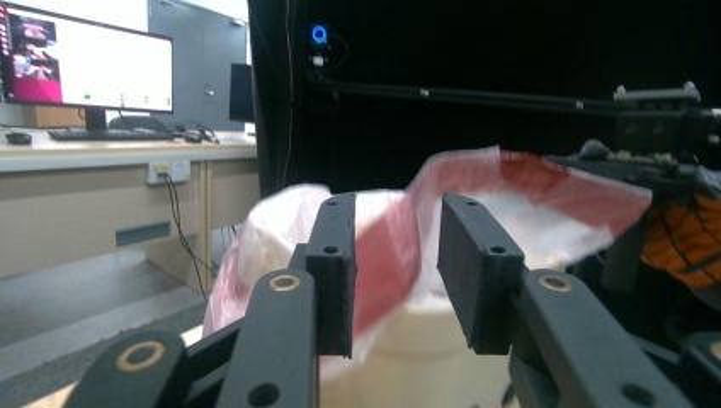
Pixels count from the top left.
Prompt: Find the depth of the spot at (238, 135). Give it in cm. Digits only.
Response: 207

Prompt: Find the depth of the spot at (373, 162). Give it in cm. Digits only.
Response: 153

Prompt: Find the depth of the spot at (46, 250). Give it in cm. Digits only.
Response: 125

